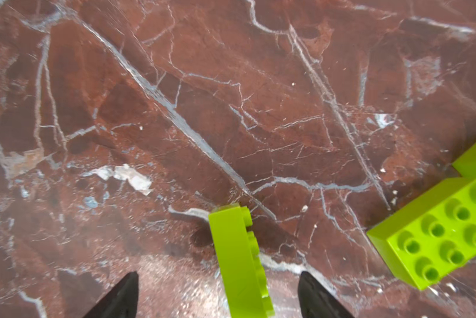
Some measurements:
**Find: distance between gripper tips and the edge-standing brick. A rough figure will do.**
Roughly 0.02 metres.

